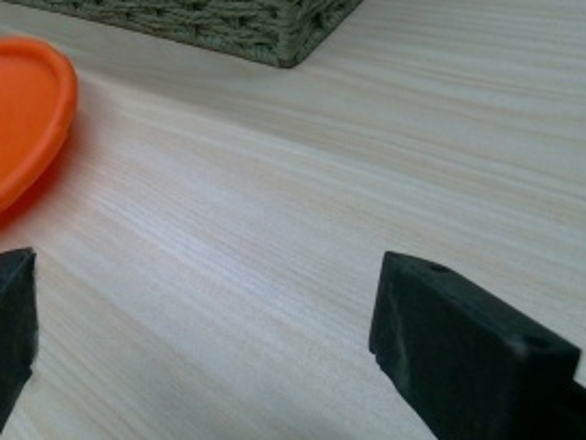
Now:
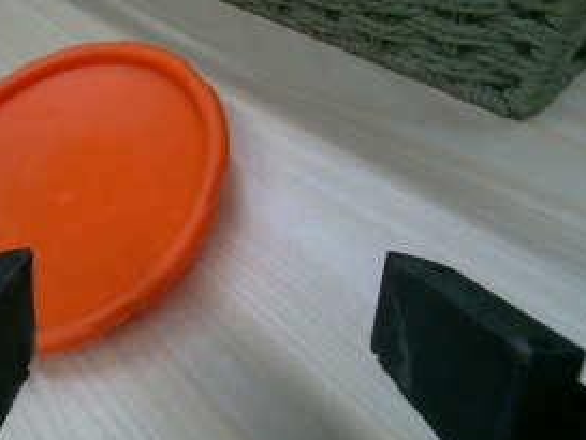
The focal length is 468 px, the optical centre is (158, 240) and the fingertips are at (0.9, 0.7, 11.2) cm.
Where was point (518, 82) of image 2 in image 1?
[277, 38]
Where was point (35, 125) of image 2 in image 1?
out of view
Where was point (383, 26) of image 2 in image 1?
[191, 13]
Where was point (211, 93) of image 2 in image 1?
[66, 61]
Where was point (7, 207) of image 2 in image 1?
out of view
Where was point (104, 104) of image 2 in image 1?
out of view
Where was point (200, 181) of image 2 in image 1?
[53, 114]
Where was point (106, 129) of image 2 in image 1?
out of view
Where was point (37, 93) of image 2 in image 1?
out of view
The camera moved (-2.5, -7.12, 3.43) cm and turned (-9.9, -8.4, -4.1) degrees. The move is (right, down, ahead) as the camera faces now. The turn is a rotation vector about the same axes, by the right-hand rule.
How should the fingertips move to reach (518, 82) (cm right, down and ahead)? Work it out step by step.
Same point in image 1: (277, 38)
Lens distortion: small
Corrected for the turn = (277, 38) rotated by (9.9, 8.4, 4.1) degrees = (390, -68)
Parallax in y = -68 - 82 = -150 px
Pixels from centre = -68 - 240 = -308 px
Depth = (focal length · move down - pixels from centre · move ahead) / parallax = (468 · (-7.12) - (-308) · 3.43) / (-150) = (-3332.16 - (-1056.44)) / (-150) = -2275.72 / (-150) = 15.2 cm
Right of the camera ≈ 11.9 cm
Down from the camera ≈ -5.1 cm
From the fingertips = (right, down, depth) - fingertips = (11.9, -5.1, 15.2) - (0.9, 0.7, 11.2) = (11.0, -5.8, 4.0) cm
If I closed now, would that point be between the fingertips? no
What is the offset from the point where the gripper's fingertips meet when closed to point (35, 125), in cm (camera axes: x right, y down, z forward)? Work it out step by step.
Same point in image 1: out of view, so can't triangulate
Depth ≈ 22.6 cm
Right of the camera = (x - centre x) · depth / focal length = (35 - 158) · 22.6 / 468 = -5.9 cm
Down from the camera = (y - centre y) · depth / focal length = (125 - 240) · 22.6 / 468 = -5.6 cm
From the fingertips = (right, down, depth) - fingertips = (-5.9, -5.6, 22.6) - (0.9, 0.7, 11.2) = (-6.8, -6.3, 11.4) cm
If I closed now, would that point be between the fingertips? no
